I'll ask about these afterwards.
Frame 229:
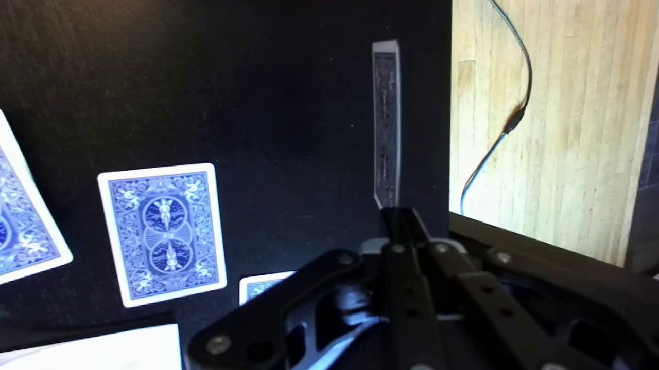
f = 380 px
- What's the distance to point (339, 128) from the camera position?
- 268 millimeters
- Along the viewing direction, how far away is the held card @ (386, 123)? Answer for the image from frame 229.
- 175 millimeters
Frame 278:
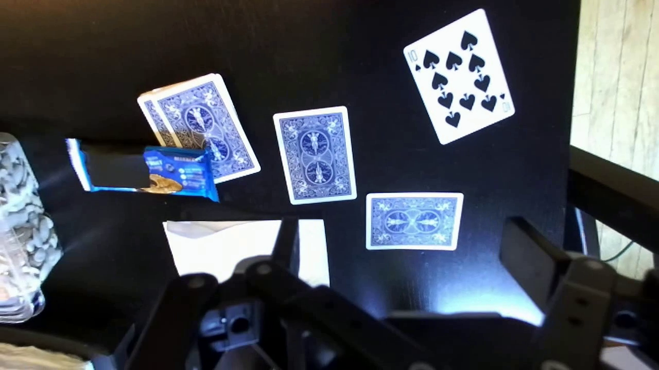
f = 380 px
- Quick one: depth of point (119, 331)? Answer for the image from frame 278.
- 445 millimeters
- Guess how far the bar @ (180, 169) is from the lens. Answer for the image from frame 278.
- 337 millimeters
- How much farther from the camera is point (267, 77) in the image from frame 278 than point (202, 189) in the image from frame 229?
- 69 millimeters
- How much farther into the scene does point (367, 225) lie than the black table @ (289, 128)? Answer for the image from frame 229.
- 44 millimeters
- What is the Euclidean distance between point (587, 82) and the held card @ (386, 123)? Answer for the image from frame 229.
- 1538 millimeters
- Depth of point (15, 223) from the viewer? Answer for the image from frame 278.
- 349 millimeters
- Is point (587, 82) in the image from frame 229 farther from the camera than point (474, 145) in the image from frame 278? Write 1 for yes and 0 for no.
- 1
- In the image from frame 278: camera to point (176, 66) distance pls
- 316 millimeters
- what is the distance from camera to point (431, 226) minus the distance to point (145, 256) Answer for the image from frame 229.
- 73 millimeters
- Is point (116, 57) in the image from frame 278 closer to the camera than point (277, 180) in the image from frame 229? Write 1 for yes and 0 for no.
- 0
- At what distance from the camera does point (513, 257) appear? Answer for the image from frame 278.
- 152 millimeters
